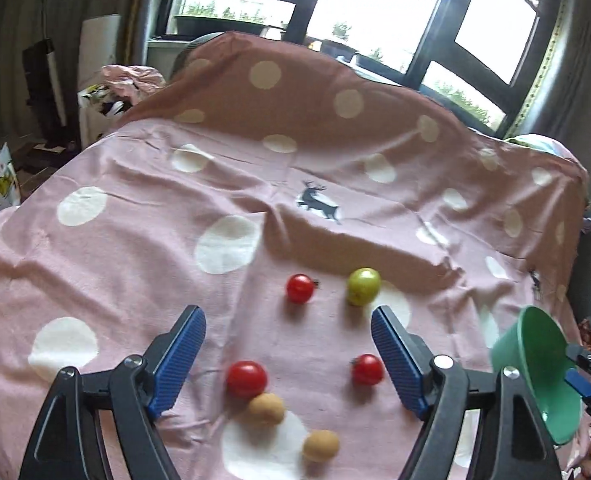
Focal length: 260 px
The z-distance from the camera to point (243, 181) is thirty-two centimetres.
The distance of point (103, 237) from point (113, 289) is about seven centimetres.
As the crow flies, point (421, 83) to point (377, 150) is eighty-four centimetres.
